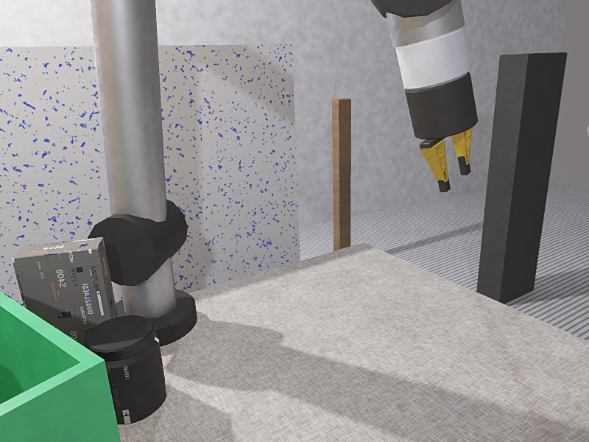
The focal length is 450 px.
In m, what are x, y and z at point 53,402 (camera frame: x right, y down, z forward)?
(-0.172, 0.130, 0.325)

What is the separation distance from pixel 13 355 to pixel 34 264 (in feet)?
0.341

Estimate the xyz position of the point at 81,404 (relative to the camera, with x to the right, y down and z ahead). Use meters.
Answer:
(-0.161, 0.138, 0.343)

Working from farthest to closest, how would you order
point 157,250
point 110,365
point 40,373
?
point 157,250, point 110,365, point 40,373

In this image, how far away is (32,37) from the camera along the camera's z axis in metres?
2.324

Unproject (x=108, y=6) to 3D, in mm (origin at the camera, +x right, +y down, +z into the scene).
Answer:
(-219, -252, 535)

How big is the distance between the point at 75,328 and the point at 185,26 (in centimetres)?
247.5

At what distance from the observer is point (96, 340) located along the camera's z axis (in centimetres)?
50.4

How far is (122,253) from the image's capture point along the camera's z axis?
621mm

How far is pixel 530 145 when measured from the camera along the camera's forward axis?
1.992m

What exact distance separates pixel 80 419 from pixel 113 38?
0.424 m

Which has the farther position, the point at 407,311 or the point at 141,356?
the point at 407,311

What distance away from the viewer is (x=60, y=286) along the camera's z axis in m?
0.533

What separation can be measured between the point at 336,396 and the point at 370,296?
0.860 feet

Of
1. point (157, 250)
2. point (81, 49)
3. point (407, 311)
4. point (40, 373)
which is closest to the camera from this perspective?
point (40, 373)

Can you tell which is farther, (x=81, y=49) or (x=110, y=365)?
(x=81, y=49)

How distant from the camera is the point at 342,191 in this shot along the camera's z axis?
99.77 inches

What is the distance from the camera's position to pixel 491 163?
2.066 metres

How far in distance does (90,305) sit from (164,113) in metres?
0.572

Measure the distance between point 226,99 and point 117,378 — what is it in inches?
29.15

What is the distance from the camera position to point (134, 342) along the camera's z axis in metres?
0.499

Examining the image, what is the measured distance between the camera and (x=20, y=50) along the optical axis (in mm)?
839
